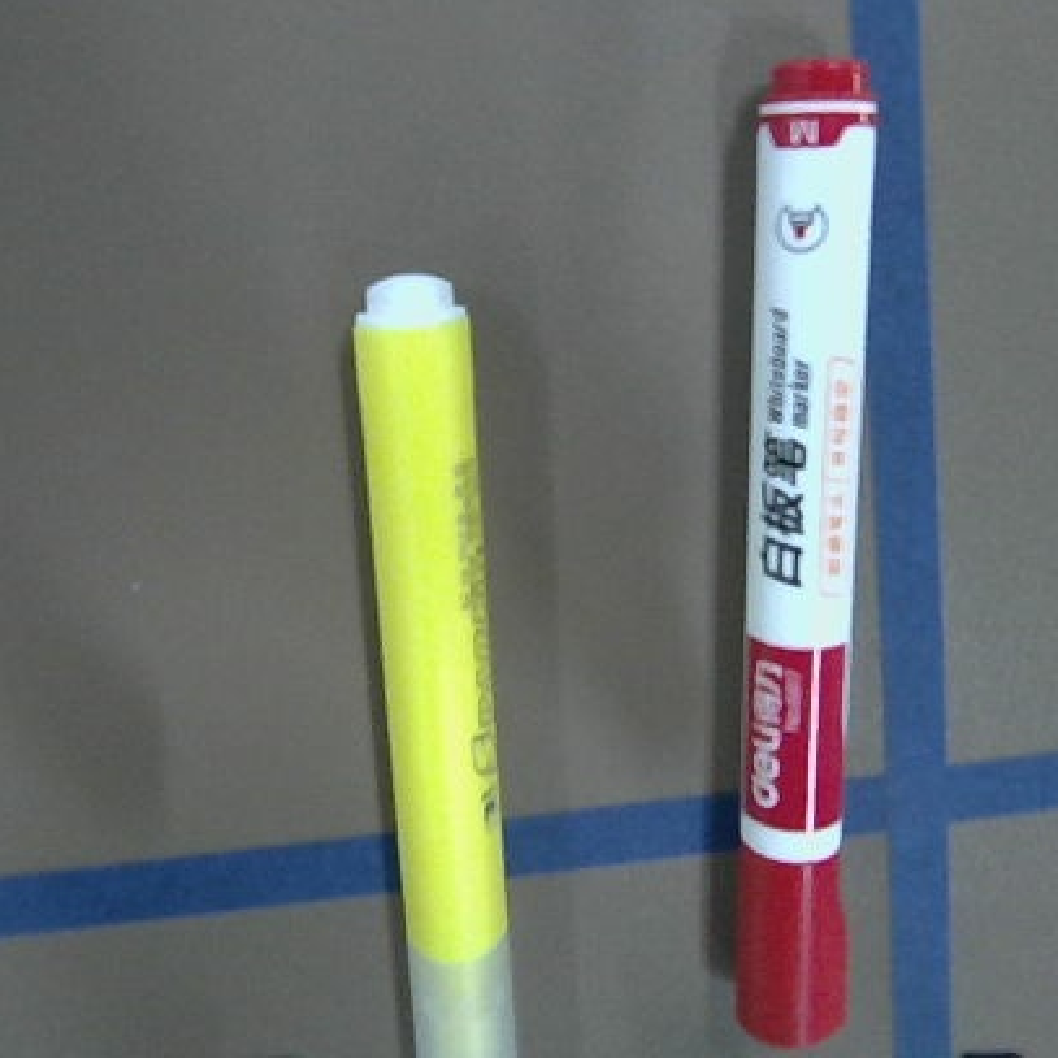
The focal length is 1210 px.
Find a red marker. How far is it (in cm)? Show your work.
Pixel: (799, 591)
Endpoints: (750, 550), (856, 553)
Size in pixels = sqrt((856 - 750)^2 + (553 - 550)^2) = 106 px
Real size ≈ 1.5 cm
Depth = focal length * real size / size in pixels = 1210 * 1.5 / 106 = 17.1 cm
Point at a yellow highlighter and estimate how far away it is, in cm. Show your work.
Pixel: (432, 671)
Endpoints: (381, 671), (490, 664)
Size in pixels = sqrt((490 - 381)^2 + (671 - 664)^2) = 109 px
Real size ≈ 1.6 cm
Depth = focal length * real size / size in pixels = 1210 * 1.6 / 109 = 17.8 cm
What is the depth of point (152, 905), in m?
0.188
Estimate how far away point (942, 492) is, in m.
0.186
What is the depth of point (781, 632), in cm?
17.2
